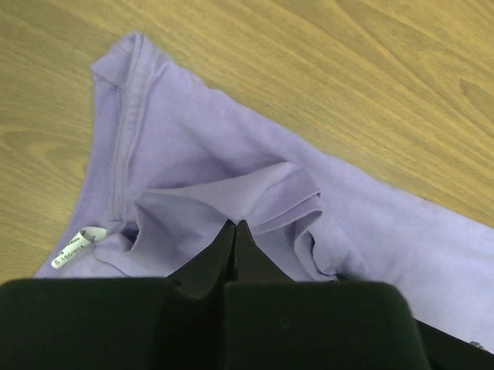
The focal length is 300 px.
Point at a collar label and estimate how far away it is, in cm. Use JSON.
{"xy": [77, 247], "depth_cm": 18.1}
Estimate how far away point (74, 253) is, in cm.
18.2
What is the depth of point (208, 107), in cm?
18.1
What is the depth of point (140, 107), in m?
0.170
